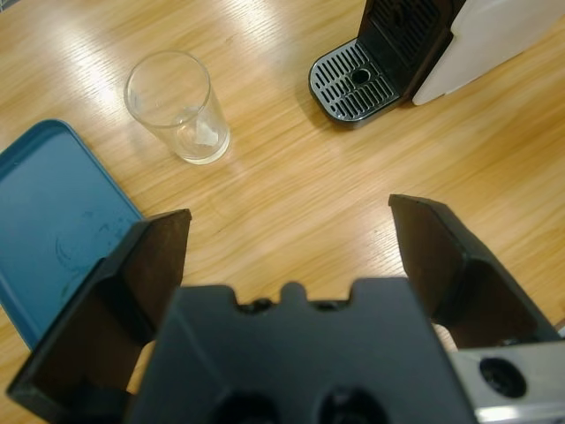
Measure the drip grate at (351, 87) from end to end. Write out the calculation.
Actual size ≈ 7.9 cm
Endpoints: (329, 53), (369, 115)
Size in pixels = √((369 - 329)² + (115 - 53)²) = 74 px
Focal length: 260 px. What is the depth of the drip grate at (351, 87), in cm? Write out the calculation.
Distance = focal length · actual size / size in pixels = 260 · 7.9 / 74 = 27.8 cm
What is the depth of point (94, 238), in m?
0.28
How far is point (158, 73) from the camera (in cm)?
24.0
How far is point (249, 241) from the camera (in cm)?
27.4
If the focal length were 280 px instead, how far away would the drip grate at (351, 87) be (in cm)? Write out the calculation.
Distance = focal length · actual size / size in pixels = 280 · 7.9 / 74 = 29.9 cm
